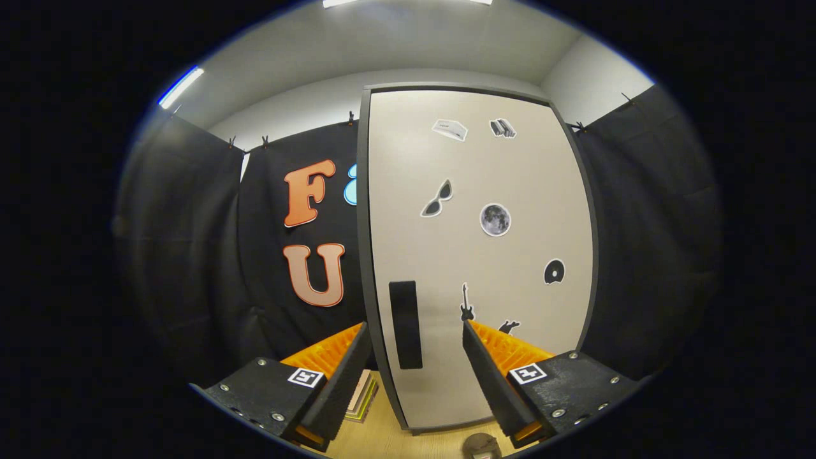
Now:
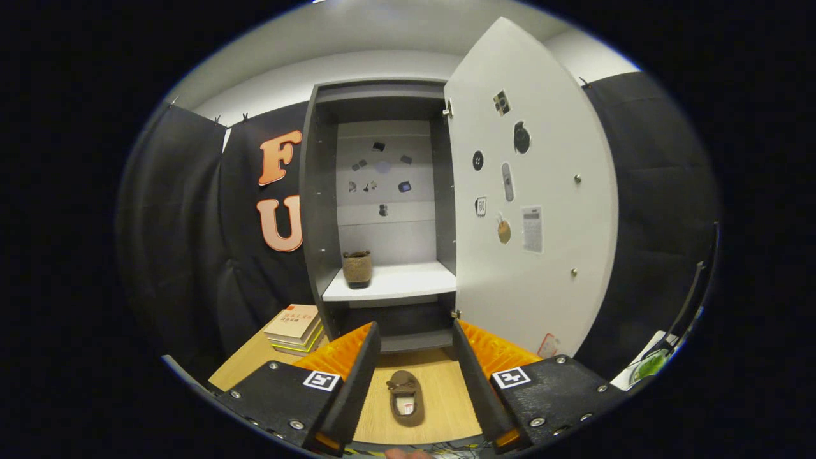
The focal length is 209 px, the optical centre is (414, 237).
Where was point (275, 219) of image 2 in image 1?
[307, 269]
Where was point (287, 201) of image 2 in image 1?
[321, 250]
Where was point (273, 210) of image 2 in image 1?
[304, 258]
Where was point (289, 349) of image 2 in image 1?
hidden
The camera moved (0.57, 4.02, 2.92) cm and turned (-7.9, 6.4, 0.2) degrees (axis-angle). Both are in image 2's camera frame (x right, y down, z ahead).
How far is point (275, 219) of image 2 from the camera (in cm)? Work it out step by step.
In image 1: (307, 269)
Lens distortion: too large to triangulate
Depth ≈ 24.0 cm
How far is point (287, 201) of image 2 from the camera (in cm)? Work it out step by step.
In image 1: (321, 250)
Lens distortion: too large to triangulate
Depth ≈ 23.7 cm
